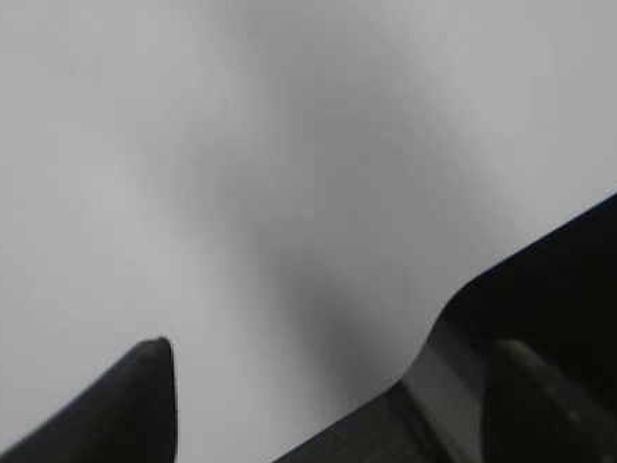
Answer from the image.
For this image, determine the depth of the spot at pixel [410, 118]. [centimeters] 28.7 cm
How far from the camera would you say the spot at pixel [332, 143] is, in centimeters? 28.6 cm
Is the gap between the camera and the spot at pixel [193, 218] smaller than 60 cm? yes
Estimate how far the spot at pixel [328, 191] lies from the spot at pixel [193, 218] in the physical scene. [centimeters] 5.8 cm
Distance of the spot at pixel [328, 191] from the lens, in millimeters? 290 mm
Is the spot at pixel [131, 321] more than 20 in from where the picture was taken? no
